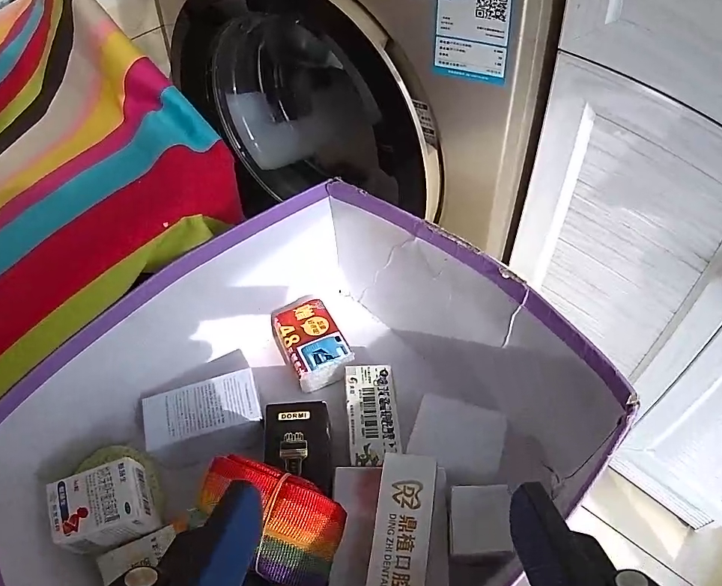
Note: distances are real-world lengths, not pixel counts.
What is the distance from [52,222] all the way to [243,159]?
1.467ft

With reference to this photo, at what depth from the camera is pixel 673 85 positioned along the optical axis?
29.2 cm

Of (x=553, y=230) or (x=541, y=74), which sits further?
(x=553, y=230)

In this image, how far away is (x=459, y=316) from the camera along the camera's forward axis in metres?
0.29

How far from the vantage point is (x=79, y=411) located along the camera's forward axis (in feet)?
0.83

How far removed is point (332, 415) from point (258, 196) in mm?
479

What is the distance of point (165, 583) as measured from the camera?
67mm

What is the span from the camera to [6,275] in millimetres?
225

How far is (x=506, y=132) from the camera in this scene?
1.255 feet

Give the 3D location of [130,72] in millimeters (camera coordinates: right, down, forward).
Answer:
(-176, -177, 297)

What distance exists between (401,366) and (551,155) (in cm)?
27.2

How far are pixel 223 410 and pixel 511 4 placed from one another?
361 millimetres

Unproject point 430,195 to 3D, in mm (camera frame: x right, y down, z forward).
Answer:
(67, -98, 449)

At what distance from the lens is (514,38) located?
314mm

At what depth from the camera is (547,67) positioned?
0.37m

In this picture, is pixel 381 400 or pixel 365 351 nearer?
pixel 381 400

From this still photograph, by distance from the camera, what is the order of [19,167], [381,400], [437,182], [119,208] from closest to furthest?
[119,208], [381,400], [19,167], [437,182]
